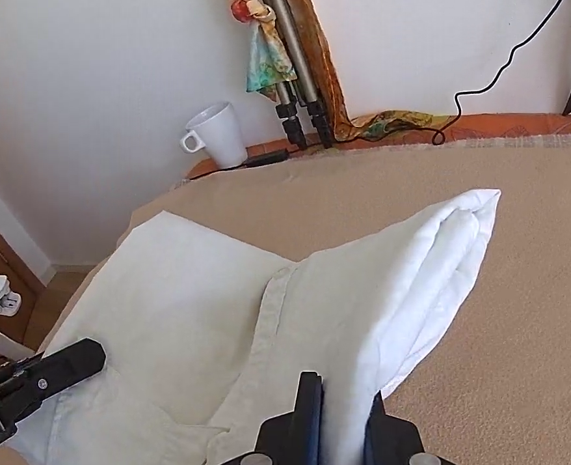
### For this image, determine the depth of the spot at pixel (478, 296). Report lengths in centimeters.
Approximately 26.8 cm

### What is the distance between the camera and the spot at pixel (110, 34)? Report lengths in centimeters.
Approximately 64.4 cm

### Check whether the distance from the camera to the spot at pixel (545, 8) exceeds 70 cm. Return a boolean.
False

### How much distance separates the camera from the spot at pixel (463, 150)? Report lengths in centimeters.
Approximately 42.4 cm

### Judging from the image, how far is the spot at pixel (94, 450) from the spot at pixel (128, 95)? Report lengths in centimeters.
Approximately 72.7 cm

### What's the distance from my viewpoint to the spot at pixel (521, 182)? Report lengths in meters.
Approximately 0.342 m

